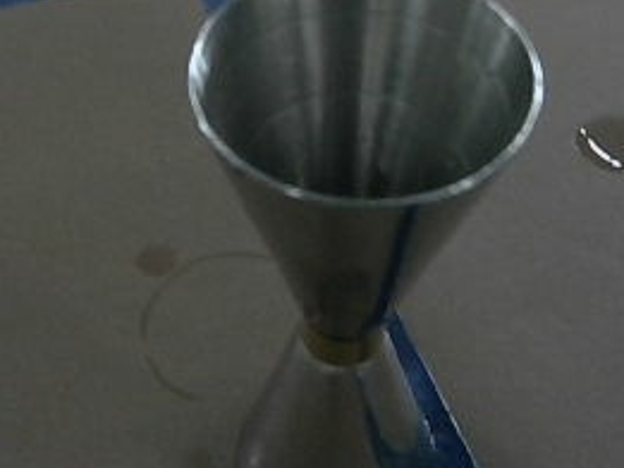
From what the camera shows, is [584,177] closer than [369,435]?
No

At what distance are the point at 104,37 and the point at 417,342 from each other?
13.4 cm

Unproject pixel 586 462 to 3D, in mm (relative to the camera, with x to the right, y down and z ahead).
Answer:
(58, 48, 241)

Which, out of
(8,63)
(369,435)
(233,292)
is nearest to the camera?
(369,435)

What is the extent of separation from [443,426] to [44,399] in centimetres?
8.8

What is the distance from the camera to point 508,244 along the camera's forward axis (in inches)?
10.88

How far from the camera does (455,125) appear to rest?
171 mm

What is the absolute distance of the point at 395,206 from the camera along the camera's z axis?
0.141 m

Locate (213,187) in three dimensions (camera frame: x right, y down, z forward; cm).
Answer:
(-2.5, -1.2, 28.7)

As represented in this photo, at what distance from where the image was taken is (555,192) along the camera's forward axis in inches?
11.27

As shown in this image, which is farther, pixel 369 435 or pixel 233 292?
pixel 233 292

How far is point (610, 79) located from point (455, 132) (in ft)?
0.512

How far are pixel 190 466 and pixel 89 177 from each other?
0.281 feet

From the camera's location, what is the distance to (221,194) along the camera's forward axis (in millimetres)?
286

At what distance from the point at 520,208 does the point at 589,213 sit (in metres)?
0.017

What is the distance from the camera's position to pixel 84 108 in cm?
30.4

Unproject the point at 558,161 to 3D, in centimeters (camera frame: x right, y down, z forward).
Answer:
(6.5, -1.9, 29.2)

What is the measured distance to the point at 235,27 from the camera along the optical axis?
0.159 metres

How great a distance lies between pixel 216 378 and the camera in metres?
0.253

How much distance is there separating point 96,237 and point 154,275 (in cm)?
1.9

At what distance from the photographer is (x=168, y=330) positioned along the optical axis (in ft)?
0.855

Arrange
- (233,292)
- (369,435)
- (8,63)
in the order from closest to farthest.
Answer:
(369,435), (233,292), (8,63)
